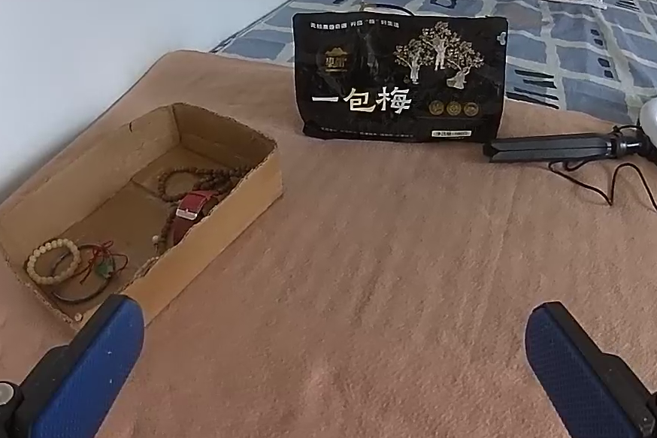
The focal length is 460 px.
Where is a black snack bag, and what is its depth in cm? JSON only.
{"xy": [386, 77], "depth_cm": 50.7}
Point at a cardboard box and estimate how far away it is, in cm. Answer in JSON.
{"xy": [98, 199], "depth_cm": 45.6}
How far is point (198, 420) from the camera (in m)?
0.285
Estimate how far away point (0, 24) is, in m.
0.434
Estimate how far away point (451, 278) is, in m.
0.380
